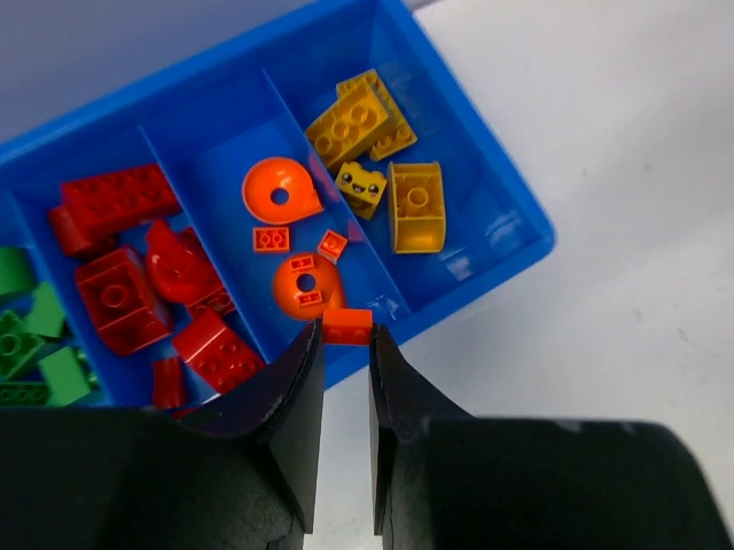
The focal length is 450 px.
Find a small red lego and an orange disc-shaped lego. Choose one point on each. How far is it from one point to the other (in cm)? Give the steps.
Small red lego: at (208, 344), depth: about 26.8 cm
Orange disc-shaped lego: at (279, 194), depth: about 31.9 cm
Difference in the image plane: about 10.5 cm
Depth difference = 31.9 - 26.8 = 5.1 cm
Total distance = sqrt(difference in the image plane^2 + depth difference^2) = sqrt(10.5^2 + 5.1^2) = 11.7 cm
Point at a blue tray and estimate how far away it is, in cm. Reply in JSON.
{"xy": [235, 105], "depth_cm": 29.8}
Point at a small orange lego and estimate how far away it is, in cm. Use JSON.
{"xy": [333, 245], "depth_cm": 31.1}
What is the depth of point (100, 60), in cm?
26.4
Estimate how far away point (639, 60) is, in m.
0.372
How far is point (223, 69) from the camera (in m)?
0.261
